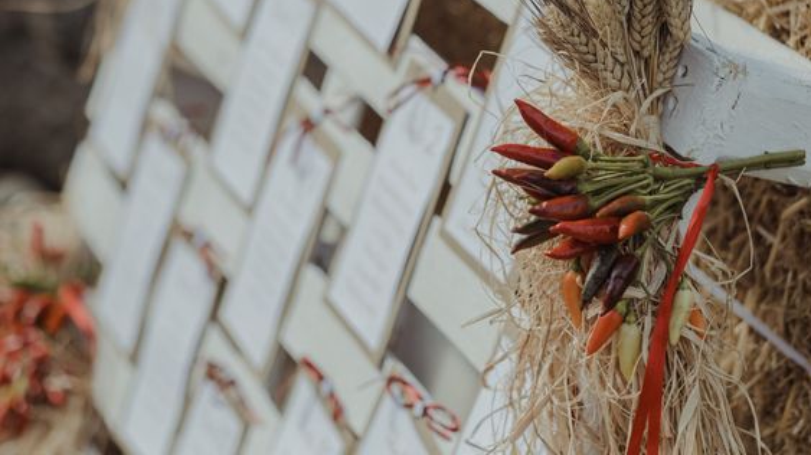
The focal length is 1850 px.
Input: point (441,163) vs the dried chili pepper @ (535,180), which is further away
Tell me briefly.
Output: The farther one is point (441,163).
Input: the red chili pepper @ (529,154) vs point (265,209), which is further away
Tell me briefly.
Output: The farther one is point (265,209).
Input: the seating chart card @ (392,218) vs point (715,84), which is further away
Tell me briefly.
Output: The farther one is the seating chart card @ (392,218).
Input: point (628,245) vs the red twine bow @ (424,408), which is further away
Tell me briefly.
Output: The farther one is the red twine bow @ (424,408).
Input: If I'm looking through this camera, how far away is the white paper card @ (480,157)? A rough figure will do. Tell me briefly.
Output: The depth is 1.4 metres.
Input: How much is the distance from the white paper card @ (480,157) to the red twine bow @ (424,408)? A rough figure will do. Tell me briefly.
Output: About 0.2 metres.
Input: What's the as-the-crow-flies distance from point (441,163) to the red chili pepper @ (529,154)? A rough figure will do. Tell me briefly.
Output: Approximately 0.3 metres.
Input: Checking: how far is point (715,84) from the seating chart card @ (392,218)? A rough figure will do. Tell me briefly.
Output: Around 0.4 metres, point to point.
